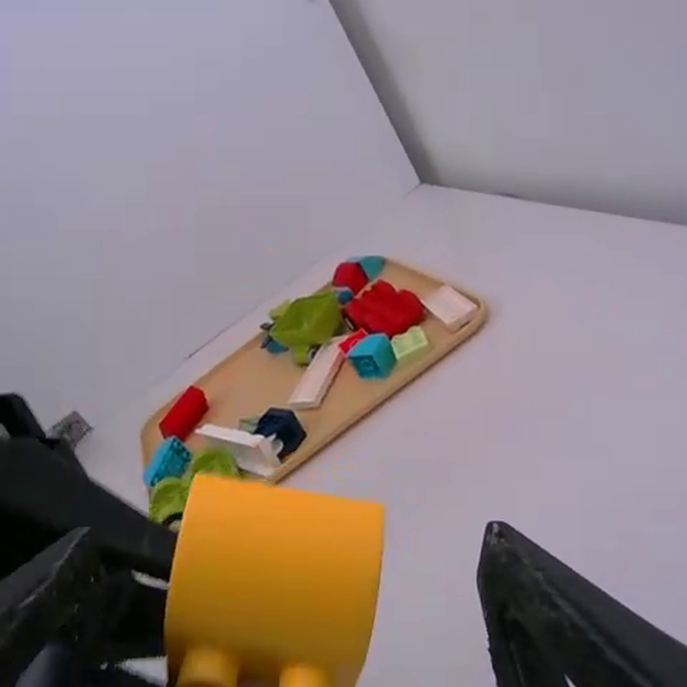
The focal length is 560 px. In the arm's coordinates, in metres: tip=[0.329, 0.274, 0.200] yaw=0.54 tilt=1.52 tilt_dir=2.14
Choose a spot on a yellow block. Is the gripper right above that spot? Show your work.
Yellow block: at (274, 567)
Where the gripper would land: (292, 556)
Error right in the image ≈ 0.002 m
Error up in the image ≈ -0.008 m
Image right, in the arm's axes = (cos(yaw), sin(yaw)) = (cos(0.54), sin(0.54)) = (0.858, 0.514)
Image up, in the arm's axes = (-sin(yaw), cos(yaw)) = (-0.514, 0.858)
Move = error right · image right + error up · image up = 0.002 · (0.858, 0.514) + (-0.008) · (-0.514, 0.858) = (0.006, -0.006) m
New position = tip + move = (0.329, 0.274) + (0.006, -0.006) = (0.335, 0.268) m
Length of the move = √(0.006² + (-0.006)²) = 0.008 m
Lined up (within 0.02 m)? 0.008 < 0.02, so yes
